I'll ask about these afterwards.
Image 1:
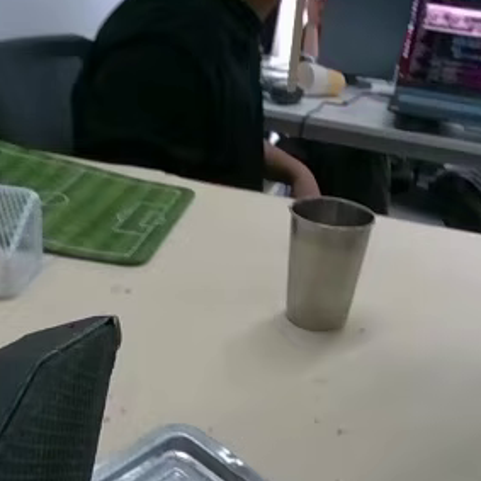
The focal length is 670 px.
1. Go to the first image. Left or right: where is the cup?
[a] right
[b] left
[a]
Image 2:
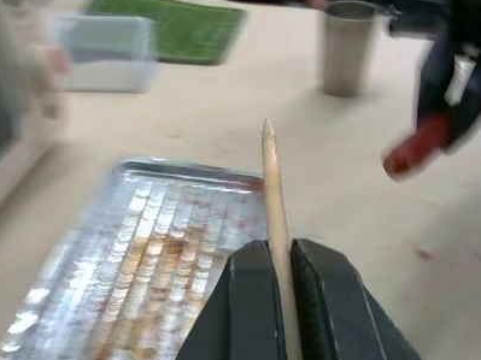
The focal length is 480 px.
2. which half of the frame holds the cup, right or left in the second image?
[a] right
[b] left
[a]
